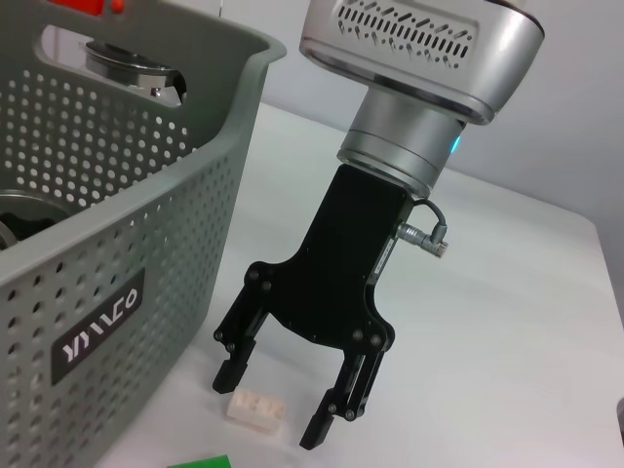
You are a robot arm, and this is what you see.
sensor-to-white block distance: 35.0 centimeters.
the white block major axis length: 3.2 centimeters.
